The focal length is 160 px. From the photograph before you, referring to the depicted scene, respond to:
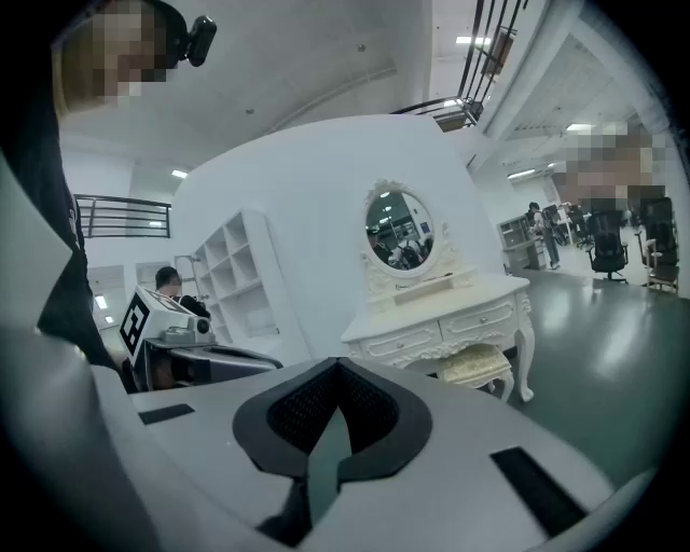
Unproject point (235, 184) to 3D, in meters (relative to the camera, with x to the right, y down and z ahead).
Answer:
(-1.197, -0.954, 1.487)

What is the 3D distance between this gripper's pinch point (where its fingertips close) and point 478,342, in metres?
0.853

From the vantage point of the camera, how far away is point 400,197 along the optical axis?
1.033 metres

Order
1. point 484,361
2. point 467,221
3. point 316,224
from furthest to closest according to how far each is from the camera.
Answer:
1. point 316,224
2. point 467,221
3. point 484,361

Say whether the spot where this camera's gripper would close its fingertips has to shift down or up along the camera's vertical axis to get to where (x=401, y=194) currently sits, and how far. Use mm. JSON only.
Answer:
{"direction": "up", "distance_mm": 579}

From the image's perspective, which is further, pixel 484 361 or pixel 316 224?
pixel 316 224

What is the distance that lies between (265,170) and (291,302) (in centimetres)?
127.8

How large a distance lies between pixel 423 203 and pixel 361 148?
2.051 ft

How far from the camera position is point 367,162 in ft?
3.476

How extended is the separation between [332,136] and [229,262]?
1430mm

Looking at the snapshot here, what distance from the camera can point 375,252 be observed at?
1.111 meters

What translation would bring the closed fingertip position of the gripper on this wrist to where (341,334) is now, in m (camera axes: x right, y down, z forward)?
(-0.015, 0.446, 1.122)

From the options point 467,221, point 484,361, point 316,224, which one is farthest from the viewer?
point 316,224

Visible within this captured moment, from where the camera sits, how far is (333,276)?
3.999 ft

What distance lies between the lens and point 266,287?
1169 millimetres

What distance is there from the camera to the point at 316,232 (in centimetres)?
123.6

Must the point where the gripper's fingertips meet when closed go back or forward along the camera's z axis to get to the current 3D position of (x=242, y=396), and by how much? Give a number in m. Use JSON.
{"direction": "back", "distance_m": 0.051}

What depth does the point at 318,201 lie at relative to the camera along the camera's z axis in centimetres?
120.8

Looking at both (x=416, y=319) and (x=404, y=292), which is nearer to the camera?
(x=416, y=319)

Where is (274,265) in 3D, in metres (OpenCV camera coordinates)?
(-0.587, -0.046, 1.314)

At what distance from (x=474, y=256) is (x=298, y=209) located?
1347 millimetres

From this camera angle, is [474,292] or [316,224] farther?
[316,224]

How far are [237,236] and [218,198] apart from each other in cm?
84.5

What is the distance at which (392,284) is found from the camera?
107.4 cm

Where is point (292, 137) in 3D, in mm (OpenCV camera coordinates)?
(-478, -1249, 1237)

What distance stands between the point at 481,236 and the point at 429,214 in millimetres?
380

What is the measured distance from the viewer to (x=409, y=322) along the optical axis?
700 mm
